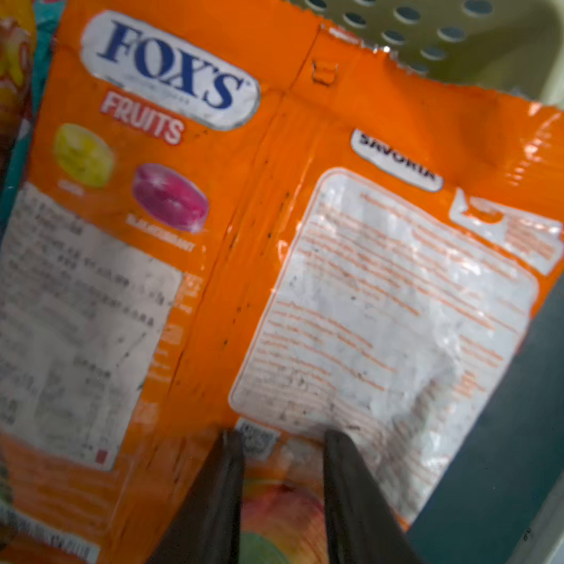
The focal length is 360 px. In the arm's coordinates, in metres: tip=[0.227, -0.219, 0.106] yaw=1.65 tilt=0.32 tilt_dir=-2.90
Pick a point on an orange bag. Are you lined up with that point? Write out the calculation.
Orange bag: pixel (298, 226)
Going straight down, the gripper lands at: (285, 453)
Error right in the picture ~ 0.004 m
Error up in the picture ~ 0.057 m
Picture right, in the arm's axes = (cos(yaw), sin(yaw)) = (cos(1.65), sin(1.65)) = (-0.079, 0.997)
Picture up, in the arm's axes = (-sin(yaw), cos(yaw)) = (-0.997, -0.079)
Move = error right * picture right + error up * picture up = 0.004 * (-0.079, 0.997) + 0.057 * (-0.997, -0.079) = (-0.057, -0.001) m
Goal = tip + move = (0.227, -0.219) + (-0.057, -0.001) = (0.170, -0.220) m
Length of the move = sqrt((-0.057)**2 + (-0.001)**2) = 0.057 m
Lined up (within 0.02 m)? 0.057 >= 0.02, so no
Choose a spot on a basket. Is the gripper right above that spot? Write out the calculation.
Basket: pixel (480, 13)
Going straight down, the gripper lands at: (285, 453)
Error right in the picture ~ 0.052 m
Error up in the picture ~ 0.108 m
Picture right, in the arm's axes = (cos(yaw), sin(yaw)) = (cos(1.65), sin(1.65)) = (-0.079, 0.997)
Picture up, in the arm's axes = (-sin(yaw), cos(yaw)) = (-0.997, -0.079)
Move = error right * picture right + error up * picture up = 0.052 * (-0.079, 0.997) + 0.108 * (-0.997, -0.079) = (-0.112, 0.043) m
Goal = tip + move = (0.227, -0.219) + (-0.112, 0.043) = (0.115, -0.176) m
Length of the move = sqrt((-0.112)**2 + 0.043**2) = 0.120 m
Lined up (within 0.02 m)? 0.120 >= 0.02, so no
